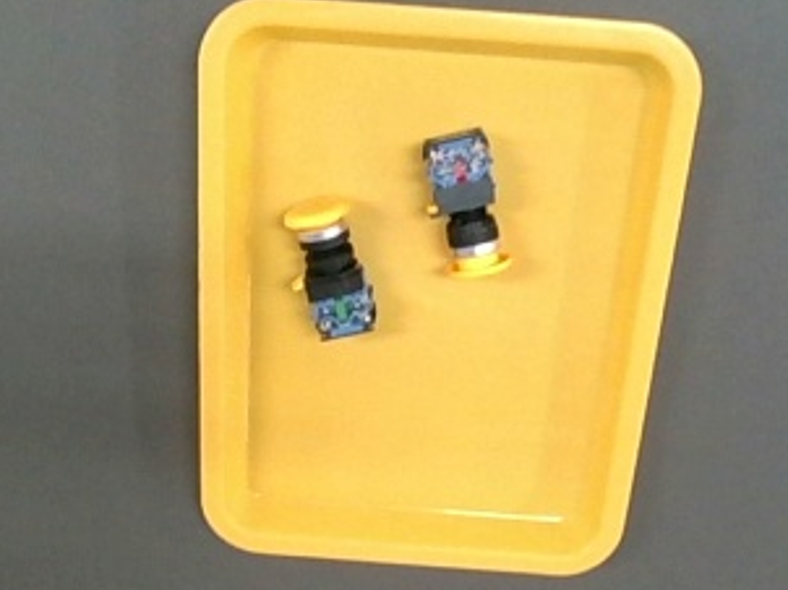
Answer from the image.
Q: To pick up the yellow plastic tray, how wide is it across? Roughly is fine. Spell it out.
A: twenty-six centimetres
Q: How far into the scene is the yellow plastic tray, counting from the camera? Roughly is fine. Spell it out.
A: sixty-four centimetres
